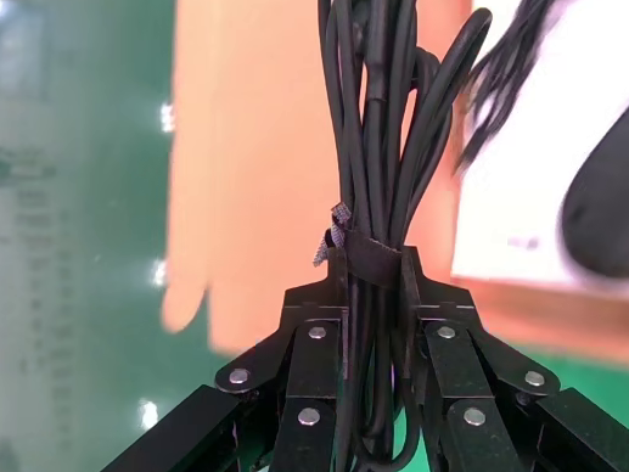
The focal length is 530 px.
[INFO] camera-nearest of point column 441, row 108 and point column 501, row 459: point column 501, row 459
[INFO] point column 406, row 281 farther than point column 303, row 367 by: 3.5 centimeters
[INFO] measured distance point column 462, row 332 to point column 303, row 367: 3.9 centimeters
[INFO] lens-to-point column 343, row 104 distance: 14.8 centimeters
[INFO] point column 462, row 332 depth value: 12.0 centimeters
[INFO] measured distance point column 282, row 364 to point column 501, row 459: 4.9 centimeters
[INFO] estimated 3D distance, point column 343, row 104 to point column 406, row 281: 5.2 centimeters
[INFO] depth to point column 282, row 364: 11.4 centimeters
